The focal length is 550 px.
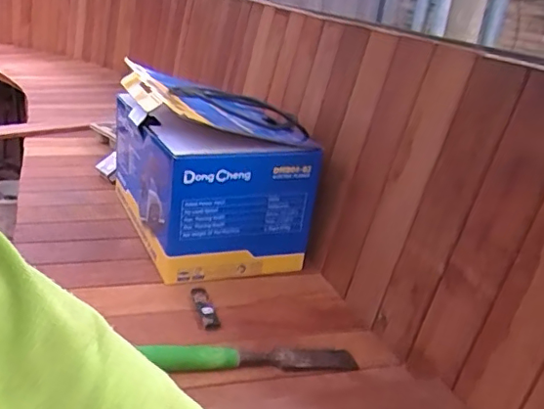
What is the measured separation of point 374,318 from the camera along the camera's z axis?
2.214ft

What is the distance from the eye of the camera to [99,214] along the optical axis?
2.930 ft

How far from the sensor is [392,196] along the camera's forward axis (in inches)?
26.38

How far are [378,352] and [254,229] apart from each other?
0.22 metres

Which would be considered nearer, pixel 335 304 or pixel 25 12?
pixel 335 304

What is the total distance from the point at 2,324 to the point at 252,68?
1038 mm

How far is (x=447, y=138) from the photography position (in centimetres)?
61.7

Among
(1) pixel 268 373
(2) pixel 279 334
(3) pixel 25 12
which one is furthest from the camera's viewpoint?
(3) pixel 25 12

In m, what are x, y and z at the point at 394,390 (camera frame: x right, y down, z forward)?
(0.116, 0.182, 0.554)

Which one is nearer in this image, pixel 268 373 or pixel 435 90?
pixel 268 373

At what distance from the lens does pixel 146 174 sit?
74.3 cm

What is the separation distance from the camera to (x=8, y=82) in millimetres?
1634

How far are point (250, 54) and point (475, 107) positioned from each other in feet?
2.24

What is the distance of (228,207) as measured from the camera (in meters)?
0.69

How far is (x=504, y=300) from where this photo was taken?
0.52 metres

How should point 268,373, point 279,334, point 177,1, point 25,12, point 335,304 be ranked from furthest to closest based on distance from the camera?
point 25,12
point 177,1
point 335,304
point 279,334
point 268,373

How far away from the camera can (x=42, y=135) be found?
120.0cm

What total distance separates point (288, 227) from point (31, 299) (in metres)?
0.54

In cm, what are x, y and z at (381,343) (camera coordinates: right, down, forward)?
(12.0, 15.8, 64.1)

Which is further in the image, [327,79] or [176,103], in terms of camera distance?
[327,79]

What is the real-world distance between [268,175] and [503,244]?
280mm

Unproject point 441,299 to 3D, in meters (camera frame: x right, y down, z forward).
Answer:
(0.170, 0.099, 0.596)

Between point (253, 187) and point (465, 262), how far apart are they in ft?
0.85
